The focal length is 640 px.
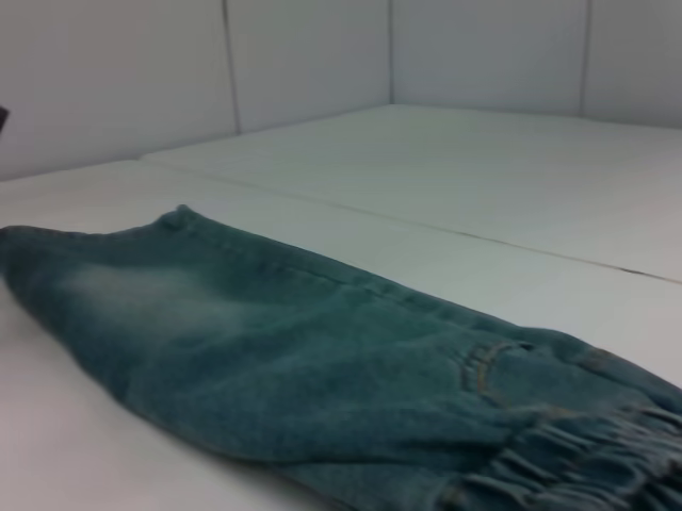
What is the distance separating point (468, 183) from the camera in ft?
2.342

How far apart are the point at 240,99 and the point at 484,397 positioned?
2.693 feet

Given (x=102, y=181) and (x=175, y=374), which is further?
(x=102, y=181)

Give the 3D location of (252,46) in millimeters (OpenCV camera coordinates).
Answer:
(-147, -324, 994)

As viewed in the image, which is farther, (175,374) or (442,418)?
(175,374)

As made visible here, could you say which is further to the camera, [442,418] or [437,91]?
[437,91]

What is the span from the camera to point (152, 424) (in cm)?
31.3

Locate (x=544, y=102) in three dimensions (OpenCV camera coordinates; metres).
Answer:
(0.322, -0.255, 1.069)

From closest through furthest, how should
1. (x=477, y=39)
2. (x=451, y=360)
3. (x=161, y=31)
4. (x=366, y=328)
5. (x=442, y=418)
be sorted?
(x=442, y=418) → (x=451, y=360) → (x=366, y=328) → (x=161, y=31) → (x=477, y=39)

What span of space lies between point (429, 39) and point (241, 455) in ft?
3.321

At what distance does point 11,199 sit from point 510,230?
0.547 m

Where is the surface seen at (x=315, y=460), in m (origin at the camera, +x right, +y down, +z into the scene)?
(-0.013, 0.082, 0.261)

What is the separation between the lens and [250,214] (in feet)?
2.084

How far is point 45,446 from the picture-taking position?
0.300 meters

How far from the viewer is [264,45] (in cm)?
101.0

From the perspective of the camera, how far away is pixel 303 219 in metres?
0.608

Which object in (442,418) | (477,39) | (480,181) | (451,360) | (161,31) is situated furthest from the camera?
(477,39)

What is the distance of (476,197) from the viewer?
0.656 m

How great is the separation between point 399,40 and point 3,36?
0.674m

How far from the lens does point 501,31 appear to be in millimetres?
1071

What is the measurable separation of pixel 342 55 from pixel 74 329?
2.810 feet

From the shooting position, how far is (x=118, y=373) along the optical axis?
341mm

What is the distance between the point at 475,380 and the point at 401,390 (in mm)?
34
